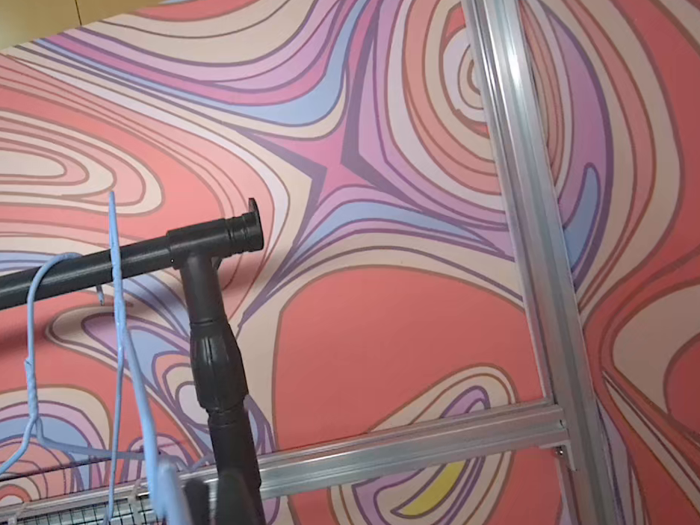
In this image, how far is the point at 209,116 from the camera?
0.53 meters

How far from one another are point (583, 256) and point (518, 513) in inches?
10.80

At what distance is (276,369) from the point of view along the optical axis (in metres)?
0.57

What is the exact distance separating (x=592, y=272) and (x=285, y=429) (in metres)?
0.34

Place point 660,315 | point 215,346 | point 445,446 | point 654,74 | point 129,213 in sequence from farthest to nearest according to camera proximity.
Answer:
point 445,446 > point 129,213 > point 660,315 > point 654,74 > point 215,346

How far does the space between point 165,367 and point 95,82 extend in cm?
31.2

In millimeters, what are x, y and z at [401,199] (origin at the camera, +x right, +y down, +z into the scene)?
(50, -65, 575)

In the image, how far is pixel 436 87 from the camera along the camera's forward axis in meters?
0.56

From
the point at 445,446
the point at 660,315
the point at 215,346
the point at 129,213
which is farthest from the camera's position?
the point at 445,446

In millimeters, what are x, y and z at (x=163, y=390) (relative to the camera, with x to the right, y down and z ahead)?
(-212, 136, 549)

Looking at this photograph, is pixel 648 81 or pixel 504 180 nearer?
pixel 648 81

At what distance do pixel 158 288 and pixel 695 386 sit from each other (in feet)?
1.52

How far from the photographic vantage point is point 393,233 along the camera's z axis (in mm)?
577

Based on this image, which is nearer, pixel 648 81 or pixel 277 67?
pixel 648 81

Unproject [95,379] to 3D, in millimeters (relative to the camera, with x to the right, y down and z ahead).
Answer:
(-290, 127, 533)

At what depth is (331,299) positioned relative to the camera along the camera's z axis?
575 millimetres

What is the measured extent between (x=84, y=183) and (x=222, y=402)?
33.9cm

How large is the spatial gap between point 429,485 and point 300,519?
146mm

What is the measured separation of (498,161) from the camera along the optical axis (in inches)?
22.59

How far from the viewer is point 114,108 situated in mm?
506

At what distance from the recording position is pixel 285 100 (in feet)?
1.78

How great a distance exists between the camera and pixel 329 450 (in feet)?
1.89

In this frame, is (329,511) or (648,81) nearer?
(648,81)
